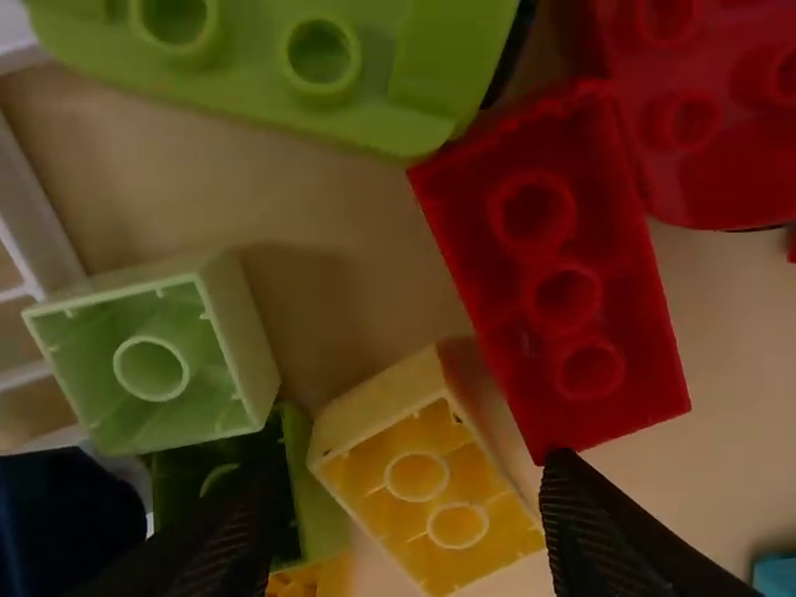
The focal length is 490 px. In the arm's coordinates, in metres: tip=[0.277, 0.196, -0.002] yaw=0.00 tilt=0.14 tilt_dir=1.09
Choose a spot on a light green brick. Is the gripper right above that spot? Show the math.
Light green brick: pixel (157, 355)
Spot straight below the gripper: (409, 459)
Error right in the picture ~ -0.050 m
Error up in the picture ~ 0.023 m
Picture right, in the arm's axes = (cos(yaw), sin(yaw)) = (cos(0.00), sin(0.00)) = (1.000, 0.000)
Picture up, in the arm's axes = (-sin(yaw), cos(yaw)) = (0.000, 1.000)
Move = error right * picture right + error up * picture up = -0.050 * (1.000, 0.000) + 0.023 * (0.000, 1.000) = (-0.050, 0.023) m
New position = tip + move = (0.277, 0.196) + (-0.050, 0.023) = (0.227, 0.219) m
Length of the move = sqrt((-0.050)**2 + 0.023**2) = 0.055 m
Lined up (within 0.02 m)? 0.055 >= 0.02, so no
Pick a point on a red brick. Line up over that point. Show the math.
Red brick: pixel (573, 274)
Spot straight below the gripper: (409, 459)
Error right in the picture ~ 0.030 m
Error up in the picture ~ 0.040 m
Picture right, in the arm's axes = (cos(yaw), sin(yaw)) = (cos(0.00), sin(0.00)) = (1.000, 0.000)
Picture up, in the arm's axes = (-sin(yaw), cos(yaw)) = (0.000, 1.000)
Move = error right * picture right + error up * picture up = 0.030 * (1.000, 0.000) + 0.040 * (0.000, 1.000) = (0.030, 0.040) m
New position = tip + move = (0.277, 0.196) + (0.030, 0.040) = (0.307, 0.236) m
Length of the move = sqrt(0.030**2 + 0.040**2) = 0.050 m
Lined up before the move (within 0.02 m)? 0.050 >= 0.02, so no
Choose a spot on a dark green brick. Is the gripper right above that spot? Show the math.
Dark green brick: pixel (317, 510)
Spot straight below the gripper: (409, 459)
Error right in the picture ~ -0.020 m
Error up in the picture ~ -0.017 m
Picture right, in the arm's axes = (cos(yaw), sin(yaw)) = (cos(0.00), sin(0.00)) = (1.000, 0.000)
Picture up, in the arm's axes = (-sin(yaw), cos(yaw)) = (0.000, 1.000)
Move = error right * picture right + error up * picture up = -0.020 * (1.000, 0.000) + (-0.017) * (0.000, 1.000) = (-0.020, -0.017) m
New position = tip + move = (0.277, 0.196) + (-0.020, -0.017) = (0.257, 0.179) m
Length of the move = sqrt((-0.020)**2 + (-0.017)**2) = 0.026 m
Lined up (within 0.02 m)? 0.026 >= 0.02, so no
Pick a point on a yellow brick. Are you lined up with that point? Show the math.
Yellow brick: pixel (435, 498)
Spot straight below the gripper: (409, 459)
Error right in the picture ~ 0.006 m
Error up in the picture ~ -0.009 m
Picture right, in the arm's axes = (cos(yaw), sin(yaw)) = (cos(0.00), sin(0.00)) = (1.000, 0.000)
Picture up, in the arm's axes = (-sin(yaw), cos(yaw)) = (0.000, 1.000)
Move = error right * picture right + error up * picture up = 0.006 * (1.000, 0.000) + (-0.009) * (0.000, 1.000) = (0.006, -0.009) m
New position = tip + move = (0.277, 0.196) + (0.006, -0.009) = (0.283, 0.187) m
Length of the move = sqrt(0.006**2 + (-0.009)**2) = 0.011 m
Lined up (within 0.02 m)? 0.011 < 0.02, so yes
